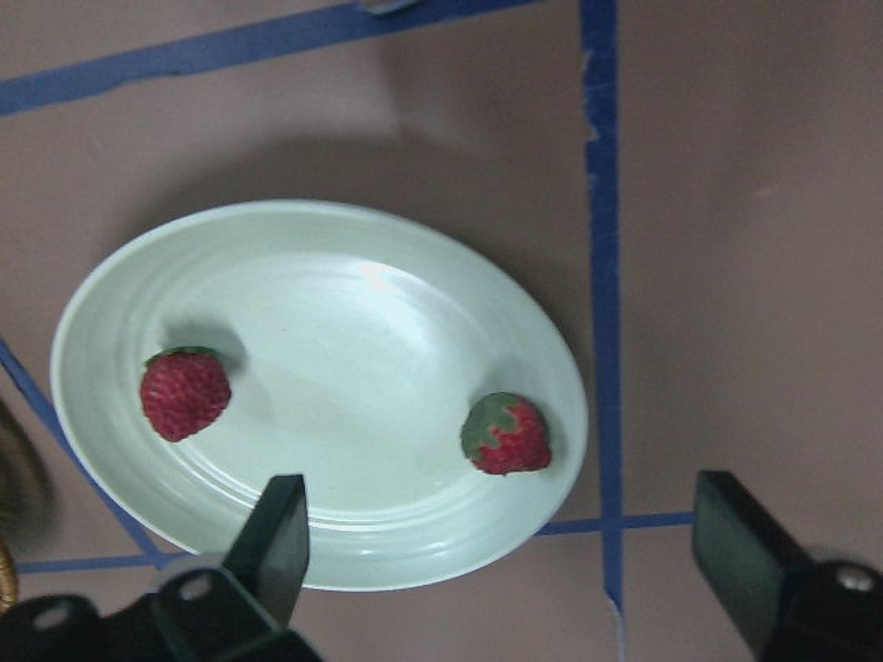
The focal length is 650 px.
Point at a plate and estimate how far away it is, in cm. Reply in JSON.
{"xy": [360, 330], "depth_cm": 23.3}
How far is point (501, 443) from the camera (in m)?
0.23
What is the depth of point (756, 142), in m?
0.19
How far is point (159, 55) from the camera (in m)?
0.18
